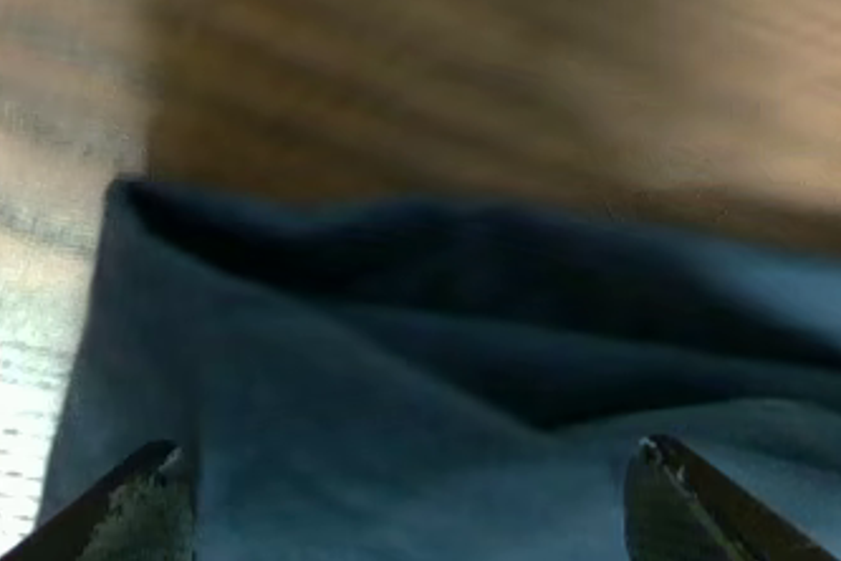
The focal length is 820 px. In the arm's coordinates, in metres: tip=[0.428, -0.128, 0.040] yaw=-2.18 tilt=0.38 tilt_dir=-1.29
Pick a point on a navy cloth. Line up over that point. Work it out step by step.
Navy cloth: at (410, 360)
Where the gripper would land: (342, 348)
Gap right in the picture: about 0.012 m
Gap up in the picture: about -0.004 m
Picture right, in the arm's axes = (cos(yaw), sin(yaw)) = (cos(-2.18), sin(-2.18)) = (-0.572, -0.820)
Picture up, in the arm's axes = (-sin(yaw), cos(yaw)) = (0.820, -0.572)
Move = gap right * picture right + gap up * picture up = 0.012 * (-0.572, -0.820) + (-0.004) * (0.820, -0.572) = (-0.010, -0.008) m
Target = tip + move = (0.428, -0.128) + (-0.010, -0.008) = (0.418, -0.136) m
Length of the move = sqrt((-0.010)^2 + (-0.008)^2) = 0.013 m
Lined up before the move (within 0.02 m)? 0.013 < 0.02, so yes
